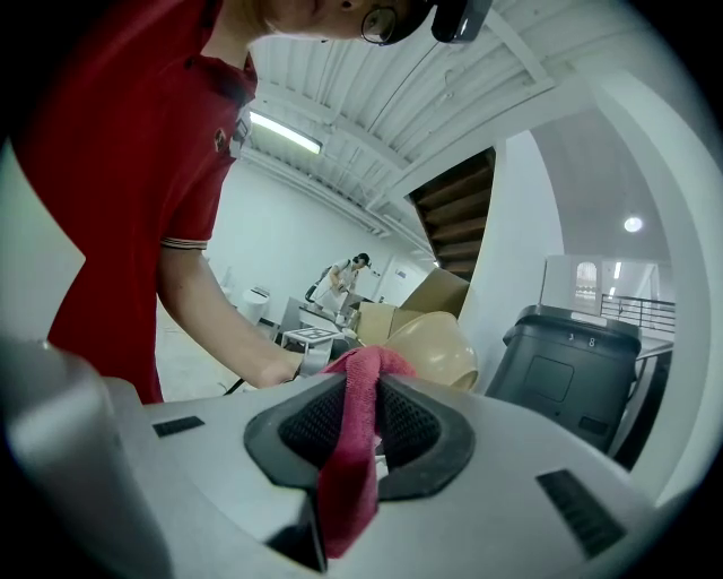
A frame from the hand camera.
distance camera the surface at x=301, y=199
about 3.15 metres

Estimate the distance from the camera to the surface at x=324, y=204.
about 3.32 metres

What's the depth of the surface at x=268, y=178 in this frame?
about 2.83 metres

